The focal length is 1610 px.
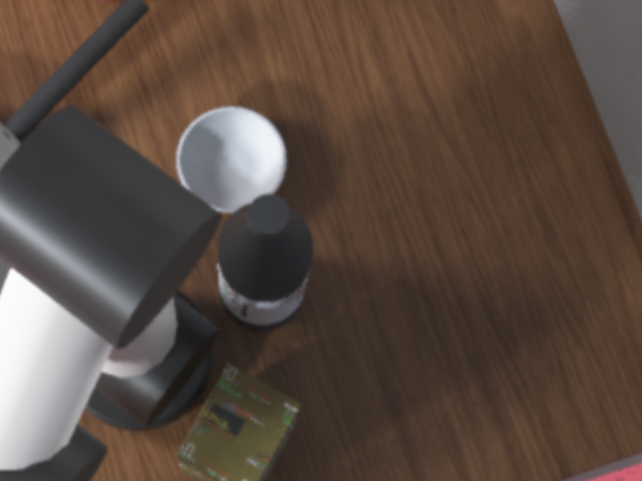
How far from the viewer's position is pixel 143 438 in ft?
4.66

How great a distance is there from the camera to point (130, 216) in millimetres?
898

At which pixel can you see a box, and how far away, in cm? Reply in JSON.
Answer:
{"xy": [238, 437], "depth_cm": 123.9}

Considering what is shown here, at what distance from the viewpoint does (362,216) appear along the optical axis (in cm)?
147.3

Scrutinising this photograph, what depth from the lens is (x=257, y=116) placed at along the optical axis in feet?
4.78

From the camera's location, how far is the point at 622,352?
1.46 metres

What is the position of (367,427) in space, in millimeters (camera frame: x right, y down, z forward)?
(41, 165, 1432)

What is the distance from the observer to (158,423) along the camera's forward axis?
139.2 cm

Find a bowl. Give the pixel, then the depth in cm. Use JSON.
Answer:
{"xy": [231, 158], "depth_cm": 147.4}

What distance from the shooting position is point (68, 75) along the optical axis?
1427mm

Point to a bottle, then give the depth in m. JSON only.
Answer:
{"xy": [264, 262], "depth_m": 1.229}

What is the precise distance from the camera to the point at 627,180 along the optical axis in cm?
148.8
